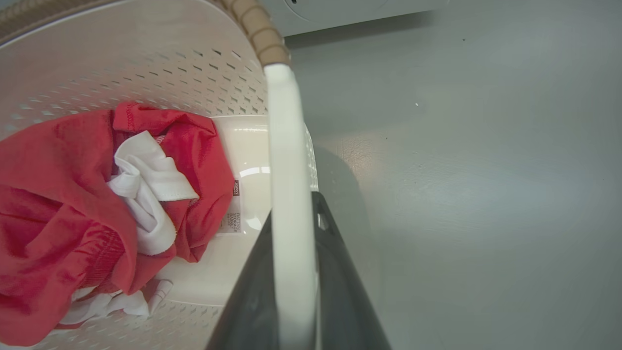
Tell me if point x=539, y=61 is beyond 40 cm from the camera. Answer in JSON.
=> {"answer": false}
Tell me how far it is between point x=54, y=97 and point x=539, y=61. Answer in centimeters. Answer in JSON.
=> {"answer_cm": 37}
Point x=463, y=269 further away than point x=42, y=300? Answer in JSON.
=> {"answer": true}
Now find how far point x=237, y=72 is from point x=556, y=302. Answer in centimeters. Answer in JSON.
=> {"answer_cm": 28}
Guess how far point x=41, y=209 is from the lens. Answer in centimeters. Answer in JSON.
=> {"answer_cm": 15}
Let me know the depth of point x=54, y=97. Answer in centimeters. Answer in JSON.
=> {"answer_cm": 18}
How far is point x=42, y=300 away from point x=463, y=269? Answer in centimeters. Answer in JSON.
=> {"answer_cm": 30}
